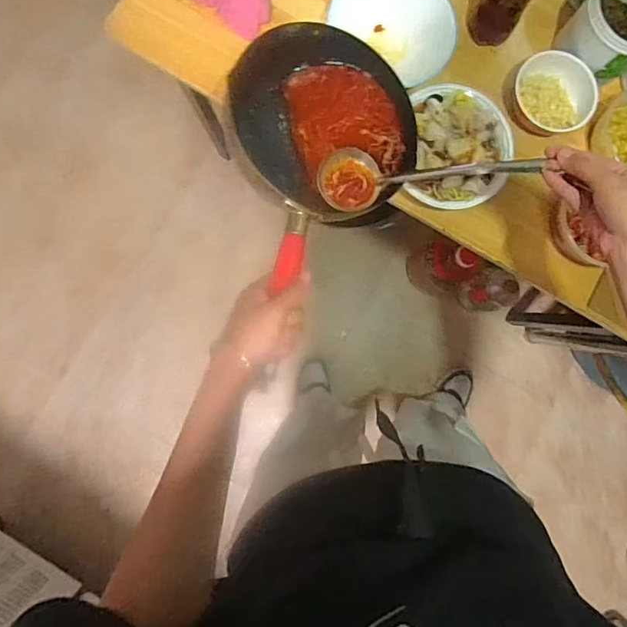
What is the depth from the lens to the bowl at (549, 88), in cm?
71.7
